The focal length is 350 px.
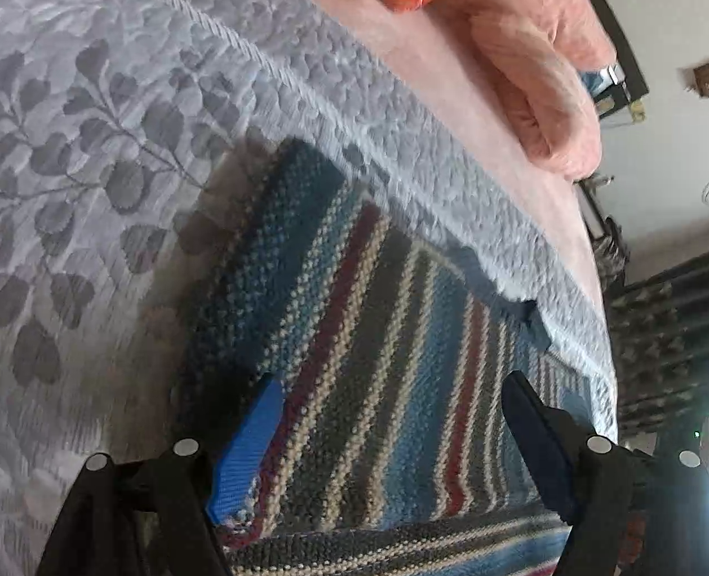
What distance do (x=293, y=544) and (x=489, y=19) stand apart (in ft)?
2.65

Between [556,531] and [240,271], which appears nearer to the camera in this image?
[240,271]

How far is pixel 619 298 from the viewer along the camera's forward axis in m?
2.04

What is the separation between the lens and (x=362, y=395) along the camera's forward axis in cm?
15.2

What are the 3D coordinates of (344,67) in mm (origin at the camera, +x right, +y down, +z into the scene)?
(-14, -197, 266)

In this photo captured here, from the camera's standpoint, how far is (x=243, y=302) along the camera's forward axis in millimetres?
128

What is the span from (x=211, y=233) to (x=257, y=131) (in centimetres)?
7.4

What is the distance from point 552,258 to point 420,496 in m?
0.46

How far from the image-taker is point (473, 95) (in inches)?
20.29

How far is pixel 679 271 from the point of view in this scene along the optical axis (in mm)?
1672

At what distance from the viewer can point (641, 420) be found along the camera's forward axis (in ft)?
5.04

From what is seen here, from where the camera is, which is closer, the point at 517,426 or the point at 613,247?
the point at 517,426

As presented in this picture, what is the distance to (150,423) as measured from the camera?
11.0cm

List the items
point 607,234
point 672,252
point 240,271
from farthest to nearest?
point 672,252 → point 607,234 → point 240,271

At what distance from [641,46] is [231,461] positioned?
6.381 ft

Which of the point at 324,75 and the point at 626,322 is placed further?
the point at 626,322

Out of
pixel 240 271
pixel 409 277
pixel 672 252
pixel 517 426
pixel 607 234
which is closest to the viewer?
pixel 517 426

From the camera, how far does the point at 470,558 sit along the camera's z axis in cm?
17.6

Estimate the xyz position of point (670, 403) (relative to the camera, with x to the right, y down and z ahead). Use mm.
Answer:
(1994, 767, 1419)

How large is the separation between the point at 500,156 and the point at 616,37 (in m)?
1.34

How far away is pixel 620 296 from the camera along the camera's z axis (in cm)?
203.6

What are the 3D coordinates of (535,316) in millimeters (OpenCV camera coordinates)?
(202, 33, 350)

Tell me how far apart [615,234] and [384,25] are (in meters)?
2.06
